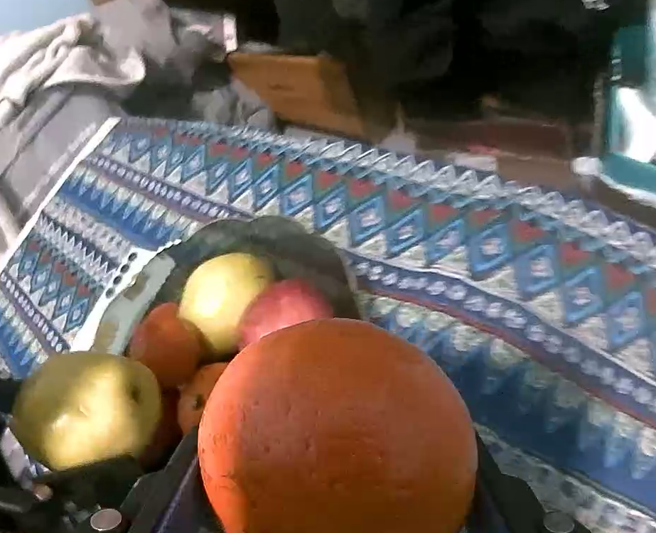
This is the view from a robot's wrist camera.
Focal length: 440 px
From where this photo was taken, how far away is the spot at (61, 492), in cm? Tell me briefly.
The depth of the spot at (61, 492) is 13.0cm.
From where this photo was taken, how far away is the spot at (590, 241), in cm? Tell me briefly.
The depth of the spot at (590, 241) is 26.1cm.
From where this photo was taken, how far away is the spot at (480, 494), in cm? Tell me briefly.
The depth of the spot at (480, 494) is 7.9cm.
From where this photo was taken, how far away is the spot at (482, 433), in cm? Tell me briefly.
The depth of the spot at (482, 433) is 22.5cm.
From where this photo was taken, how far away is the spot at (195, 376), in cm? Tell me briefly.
The depth of the spot at (195, 376) is 26.7cm.
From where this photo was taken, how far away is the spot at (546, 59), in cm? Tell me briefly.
The depth of the spot at (546, 59) is 46.7cm.
